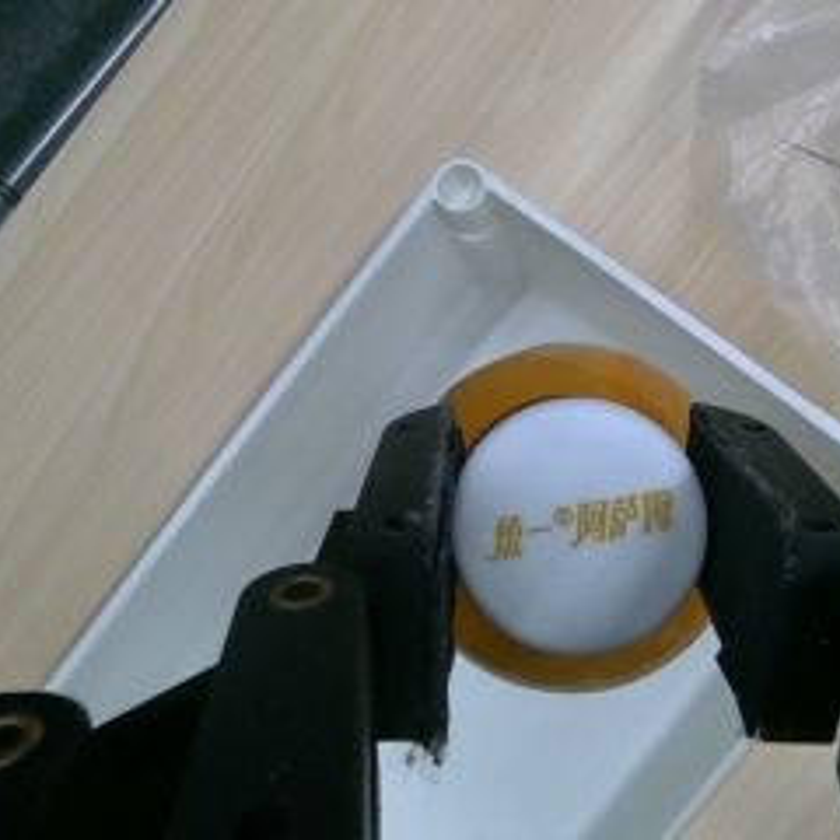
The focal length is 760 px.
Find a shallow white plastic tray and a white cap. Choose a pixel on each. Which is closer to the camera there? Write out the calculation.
Shallow white plastic tray: at (484, 285), depth ≈ 32.8 cm
White cap: at (582, 519), depth ≈ 9.1 cm
Comparison: 9.1 < 32.8
Answer: white cap
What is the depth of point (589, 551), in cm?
9.0
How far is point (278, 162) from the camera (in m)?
0.359
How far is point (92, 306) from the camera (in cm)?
36.7
